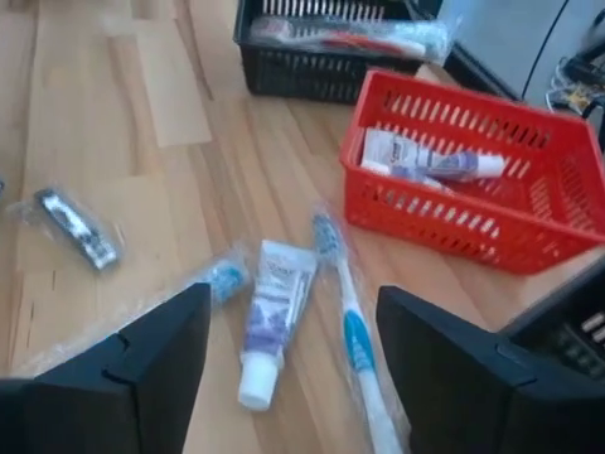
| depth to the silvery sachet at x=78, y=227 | 0.230 metres |
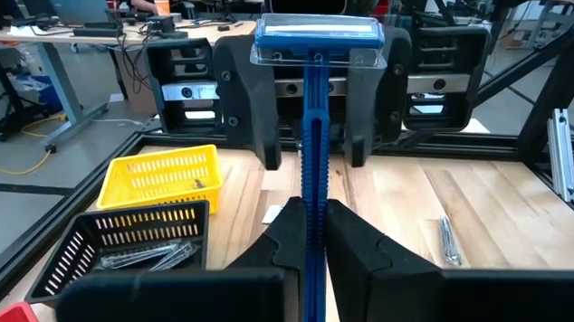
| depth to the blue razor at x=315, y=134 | 0.098 metres |
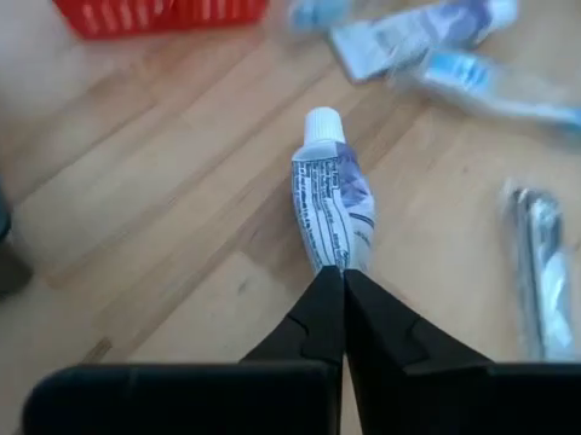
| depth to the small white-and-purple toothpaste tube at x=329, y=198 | 0.132 metres |
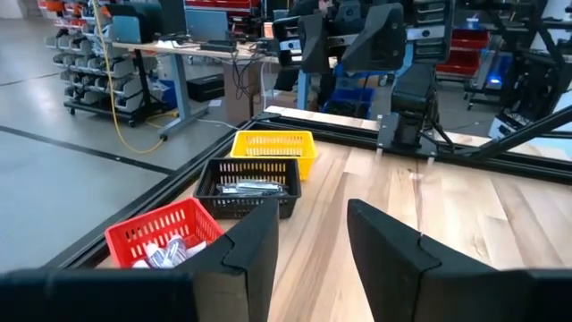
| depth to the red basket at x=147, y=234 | 0.372 metres |
